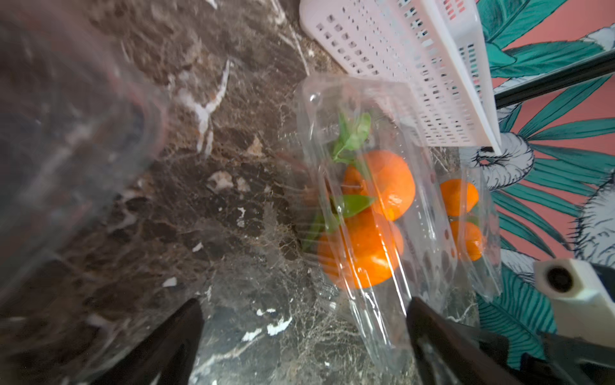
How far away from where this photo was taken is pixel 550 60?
49.1 cm

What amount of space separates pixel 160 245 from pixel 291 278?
0.298 feet

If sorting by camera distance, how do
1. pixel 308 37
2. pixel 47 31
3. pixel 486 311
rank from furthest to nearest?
pixel 486 311 → pixel 308 37 → pixel 47 31

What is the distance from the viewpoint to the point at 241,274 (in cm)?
13.9

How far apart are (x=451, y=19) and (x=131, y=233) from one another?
1.726 feet

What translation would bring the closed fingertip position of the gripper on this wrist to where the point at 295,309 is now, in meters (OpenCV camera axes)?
(-0.005, 0.036, 0.067)

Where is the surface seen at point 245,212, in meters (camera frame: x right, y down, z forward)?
(-0.039, 0.017, 0.147)

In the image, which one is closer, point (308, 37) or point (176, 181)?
point (176, 181)

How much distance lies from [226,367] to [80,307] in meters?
0.078

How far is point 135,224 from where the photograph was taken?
0.107 meters

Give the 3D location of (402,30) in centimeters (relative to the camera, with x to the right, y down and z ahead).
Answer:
(8.8, -12.6, 18.7)

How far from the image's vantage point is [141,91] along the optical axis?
0.385 feet

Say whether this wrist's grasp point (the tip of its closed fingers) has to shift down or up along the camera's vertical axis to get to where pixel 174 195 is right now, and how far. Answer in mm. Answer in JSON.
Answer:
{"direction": "up", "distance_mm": 46}

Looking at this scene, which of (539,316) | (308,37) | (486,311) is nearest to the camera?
(308,37)

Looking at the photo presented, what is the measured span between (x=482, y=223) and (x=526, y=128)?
1.348 ft

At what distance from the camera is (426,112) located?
0.268 metres

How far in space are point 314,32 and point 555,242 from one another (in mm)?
651

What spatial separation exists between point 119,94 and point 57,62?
23 mm

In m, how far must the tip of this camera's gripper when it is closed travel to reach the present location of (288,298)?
0.070

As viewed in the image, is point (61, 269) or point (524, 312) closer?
point (61, 269)

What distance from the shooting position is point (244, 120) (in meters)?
0.158

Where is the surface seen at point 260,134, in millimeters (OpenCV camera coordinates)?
(-32, -37, 164)

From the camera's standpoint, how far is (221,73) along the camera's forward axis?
150 millimetres

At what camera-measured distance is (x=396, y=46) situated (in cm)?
20.4

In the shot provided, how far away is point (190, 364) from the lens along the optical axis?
8.6 centimetres

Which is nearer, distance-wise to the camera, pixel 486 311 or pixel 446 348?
pixel 446 348

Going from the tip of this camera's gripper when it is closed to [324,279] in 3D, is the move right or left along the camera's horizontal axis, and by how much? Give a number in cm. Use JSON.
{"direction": "right", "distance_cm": 1.9}
